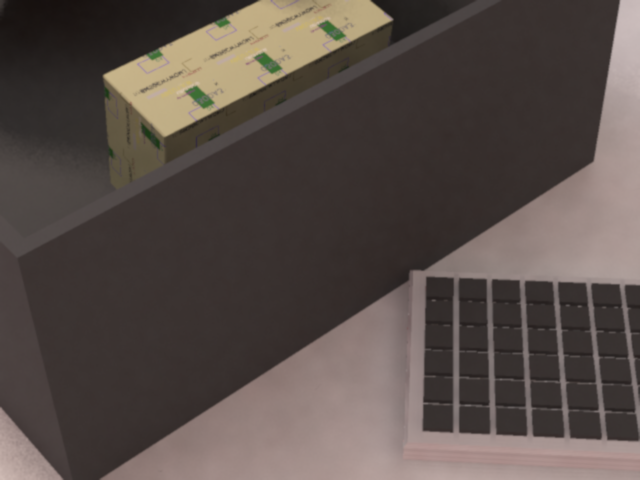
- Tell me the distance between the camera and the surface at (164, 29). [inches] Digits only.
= 38.1
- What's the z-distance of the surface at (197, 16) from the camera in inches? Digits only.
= 38.6
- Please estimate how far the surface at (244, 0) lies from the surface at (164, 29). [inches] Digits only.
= 2.7
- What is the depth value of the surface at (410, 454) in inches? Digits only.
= 26.7
